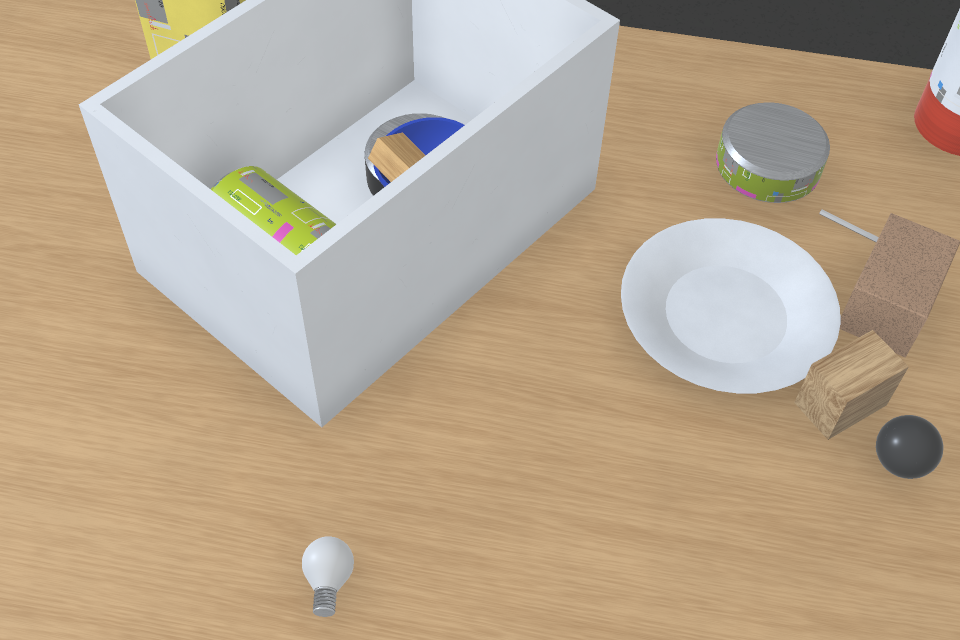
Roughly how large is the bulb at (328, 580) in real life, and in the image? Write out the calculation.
True span ≈ 4.7 cm
Opposite edges: (328, 537), (328, 616)
Span in the image = 616 − 537 = 79 px
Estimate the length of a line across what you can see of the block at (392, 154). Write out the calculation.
True span ≈ 3.2 cm
Opposite edges: (378, 168), (409, 139)
Span in the image = √((409 − 378)² + (168 − 139)²) = 42 px
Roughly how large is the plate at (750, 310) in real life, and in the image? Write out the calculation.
True span ≈ 15.8 cm
Opposite edges: (623, 277), (837, 334)
Span in the image = √((837 − 623)² + (334 − 277)²) = 221 px
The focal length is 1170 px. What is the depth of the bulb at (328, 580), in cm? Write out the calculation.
Depth = focal length × true span ÷ span in the image = 1170 × 4.7 ÷ 79 = 69.6 cm
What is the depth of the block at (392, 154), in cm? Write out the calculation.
Depth = focal length × true span ÷ span in the image = 1170 × 3.2 ÷ 42 = 89.1 cm
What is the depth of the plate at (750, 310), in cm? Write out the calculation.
Depth = focal length × true span ÷ span in the image = 1170 × 15.8 ÷ 221 = 83.6 cm
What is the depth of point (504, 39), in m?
0.881
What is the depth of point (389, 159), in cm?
84.7
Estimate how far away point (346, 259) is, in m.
0.697
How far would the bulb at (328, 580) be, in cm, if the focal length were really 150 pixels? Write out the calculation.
Depth = focal length × true span ÷ span in the image = 150 × 4.7 ÷ 79 = 8.9 cm
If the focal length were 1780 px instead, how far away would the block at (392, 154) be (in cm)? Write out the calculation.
Depth = focal length × true span ÷ span in the image = 1780 × 3.2 ÷ 42 = 135.6 cm
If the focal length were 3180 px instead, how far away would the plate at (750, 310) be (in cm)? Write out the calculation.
Depth = focal length × true span ÷ span in the image = 3180 × 15.8 ÷ 221 = 227.3 cm
